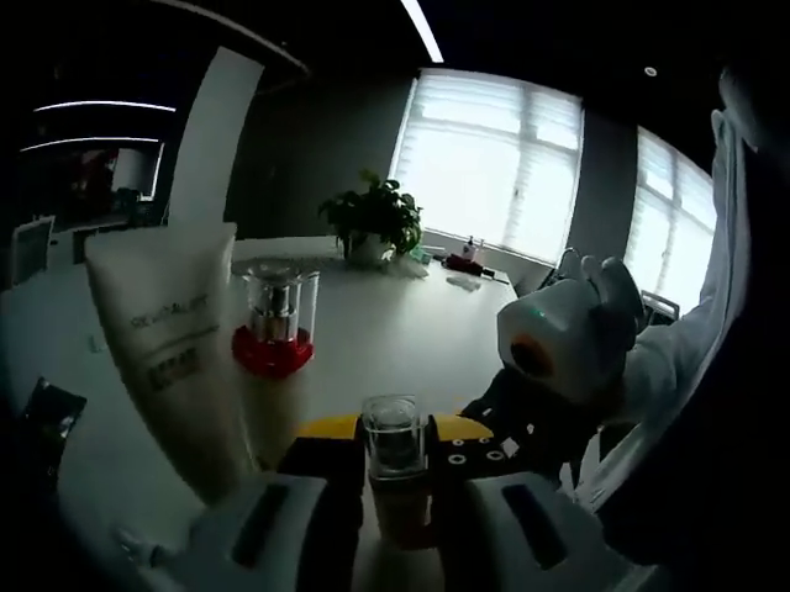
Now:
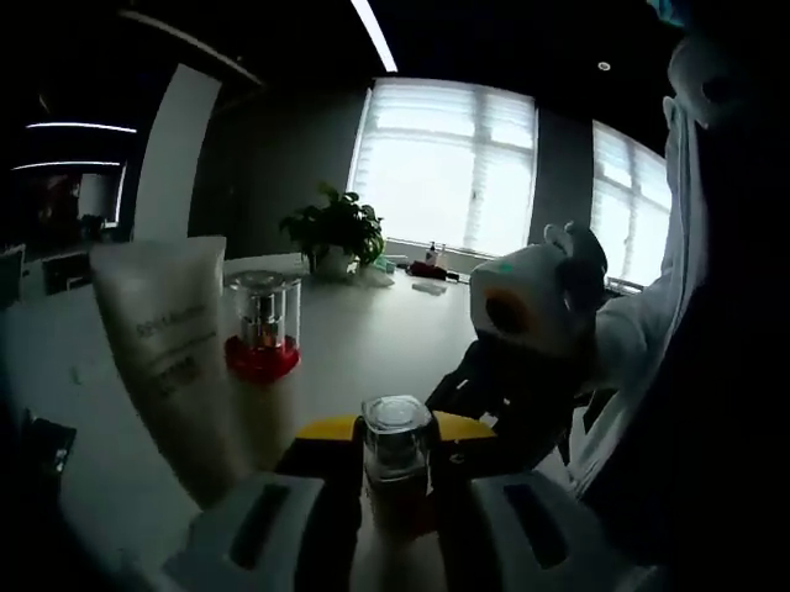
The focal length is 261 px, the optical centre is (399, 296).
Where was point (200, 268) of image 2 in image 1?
[207, 258]
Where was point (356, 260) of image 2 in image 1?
[392, 248]
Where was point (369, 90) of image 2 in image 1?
[415, 80]
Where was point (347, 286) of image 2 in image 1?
[380, 274]
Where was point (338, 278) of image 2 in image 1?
[373, 265]
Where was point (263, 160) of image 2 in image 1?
[305, 143]
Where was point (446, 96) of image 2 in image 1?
[492, 91]
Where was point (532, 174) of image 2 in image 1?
[575, 176]
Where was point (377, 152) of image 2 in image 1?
[420, 142]
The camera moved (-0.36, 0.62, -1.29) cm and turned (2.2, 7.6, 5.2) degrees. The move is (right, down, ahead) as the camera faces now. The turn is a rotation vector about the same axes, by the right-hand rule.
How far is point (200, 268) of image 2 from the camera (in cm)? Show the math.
In image 1: (207, 258)
Lens distortion: too large to triangulate
Depth: about 7.6 cm
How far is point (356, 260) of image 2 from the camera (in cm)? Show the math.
In image 1: (392, 248)
Lens distortion: small
With the camera's turn undone = (392, 248) rotated by (-2.2, -7.6, -5.2) degrees = (353, 260)
Parallax in x = 353 - 356 = -3 px, too small to triangulate
Depth: about 95.9 cm
